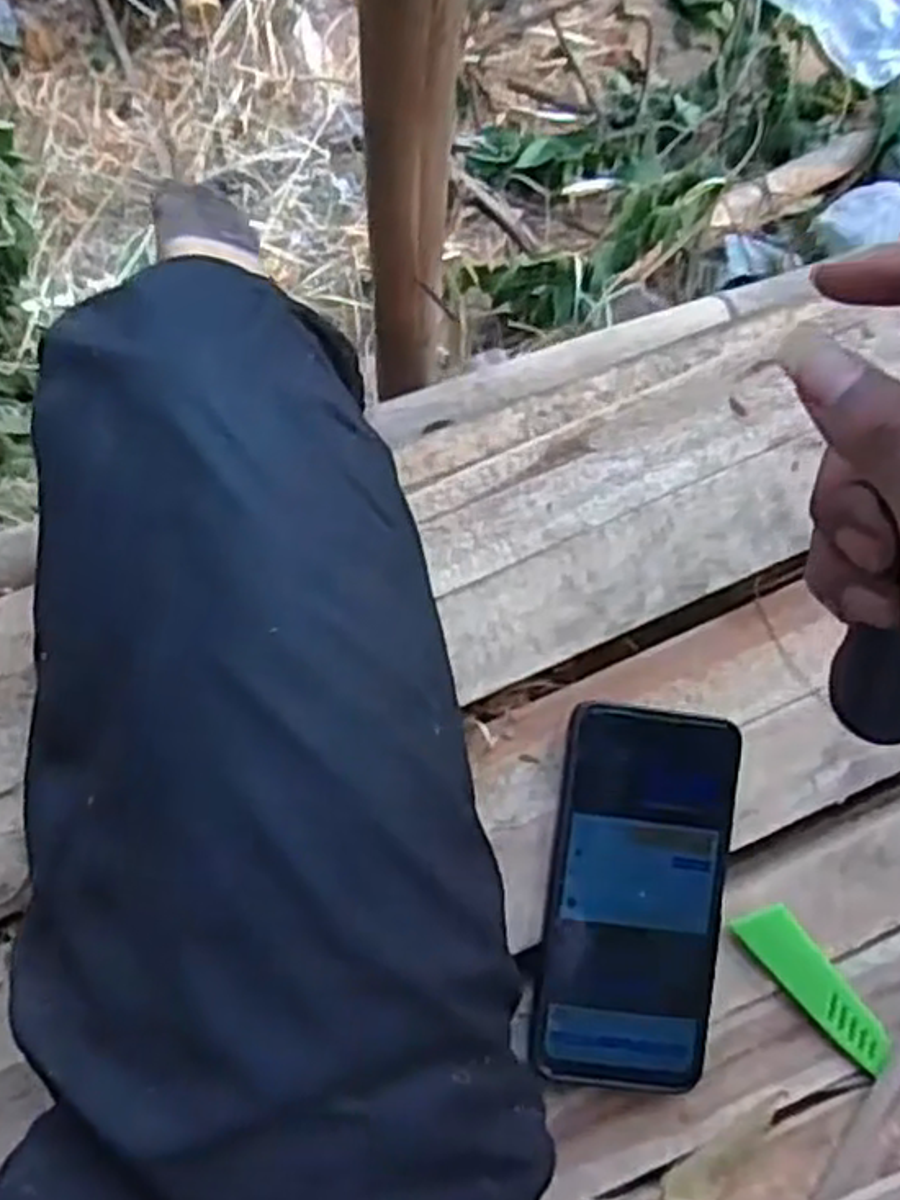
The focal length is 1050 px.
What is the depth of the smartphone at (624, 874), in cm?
48.6
